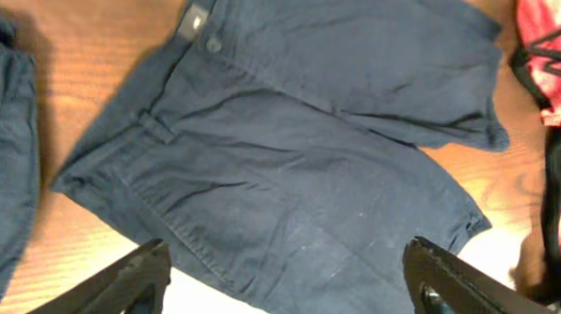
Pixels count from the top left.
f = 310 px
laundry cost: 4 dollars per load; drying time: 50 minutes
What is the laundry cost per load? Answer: 4 dollars per load
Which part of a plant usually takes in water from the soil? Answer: The roots
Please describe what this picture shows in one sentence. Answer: A dark pair of shorts or pants lies spread out on a brown wooden surface, with another dark cloth at the left, something red at the top right, and black gripper fingers at the bottom.
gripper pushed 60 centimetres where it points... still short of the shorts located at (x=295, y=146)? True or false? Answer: false
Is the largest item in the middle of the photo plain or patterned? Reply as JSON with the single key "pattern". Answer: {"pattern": "plain"}
